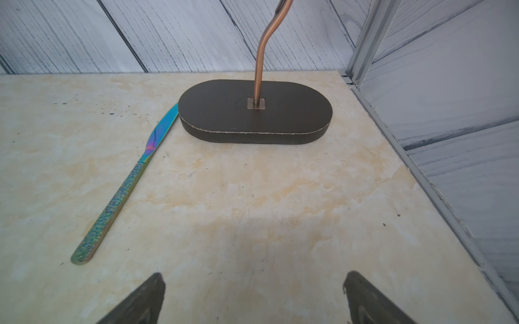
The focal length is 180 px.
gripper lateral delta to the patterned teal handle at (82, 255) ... left 6 in
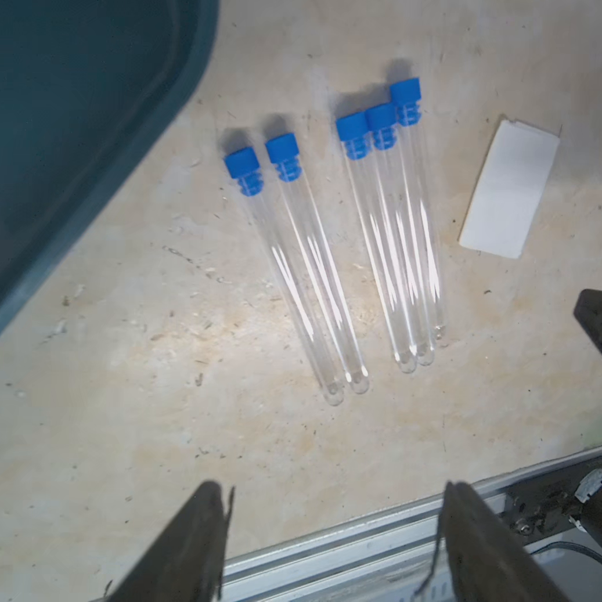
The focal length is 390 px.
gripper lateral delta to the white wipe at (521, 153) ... right 5 in
